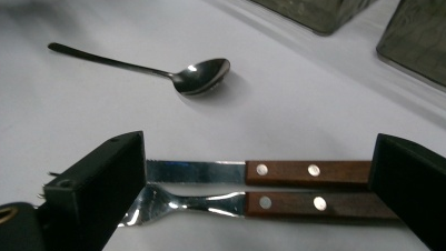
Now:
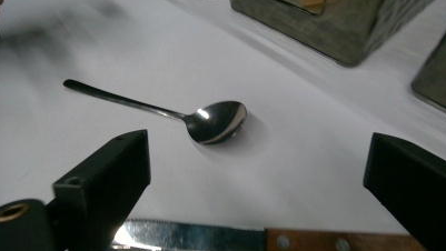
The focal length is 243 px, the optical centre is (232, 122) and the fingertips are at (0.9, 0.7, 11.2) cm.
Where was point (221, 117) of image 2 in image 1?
[206, 71]
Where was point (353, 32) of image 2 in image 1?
[327, 7]
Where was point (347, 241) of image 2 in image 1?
[318, 166]
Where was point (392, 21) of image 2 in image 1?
out of view
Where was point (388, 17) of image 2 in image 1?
out of view
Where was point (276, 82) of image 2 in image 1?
[257, 47]
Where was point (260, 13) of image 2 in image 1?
out of view
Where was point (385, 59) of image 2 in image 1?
[355, 30]
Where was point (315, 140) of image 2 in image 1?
[292, 93]
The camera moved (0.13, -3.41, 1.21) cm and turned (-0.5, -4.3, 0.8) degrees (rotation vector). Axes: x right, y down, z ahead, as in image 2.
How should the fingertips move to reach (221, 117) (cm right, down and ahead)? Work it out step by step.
In image 1: (206, 71)
Lens distortion: small
Corrected for the turn = (206, 71) rotated by (0.5, 4.3, -0.8) degrees = (224, 69)
Shift in y = 69 - 117 = -48 px
Pixels from centre = 69 - 122 = -53 px
Depth = (focal length * move down - pixels from centre * move ahead) / shift = (243 * (-3.41) - (-53) * 1.21) / (-48) = (-828.63 - (-64.13)) / (-48) = -764.5 / (-48) = 15.9 cm
Right of the camera = (x - centre x) * depth / focal length = (221 - 232) * 15.9 / 243 = -0.7 cm
Down from the camera = (y - centre y) * depth / focal length = (117 - 122) * 15.9 / 243 = -0.3 cm
Offset = (right, down, depth) - fingertips = (-0.7, -0.3, 15.9) - (0.9, 0.7, 11.2) = (-1.6, -1.0, 4.7) cm
If I closed now, would that point be between the fingertips? no
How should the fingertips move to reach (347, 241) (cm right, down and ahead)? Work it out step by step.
In image 1: (318, 166)
Lens distortion: small
Corrected for the turn = (318, 166) rotated by (0.5, 4.3, -0.8) degrees = (340, 164)
Shift in y = 164 - 241 = -77 px
Pixels from centre = 164 - 122 = 42 px
Depth = (focal length * move down - pixels from centre * move ahead) / shift = (243 * (-3.41) - 42 * 1.21) / (-77) = (-828.63 - 50.82) / (-77) = -879.45 / (-77) = 11.4 cm
Right of the camera ≈ 5.5 cm
Down from the camera ≈ 5.7 cm
Offset = (right, down, depth) - fingertips = (5.5, 5.7, 11.4) - (0.9, 0.7, 11.2) = (4.6, 5.0, 0.2) cm
If I closed now, would that point be between the fingertips? no
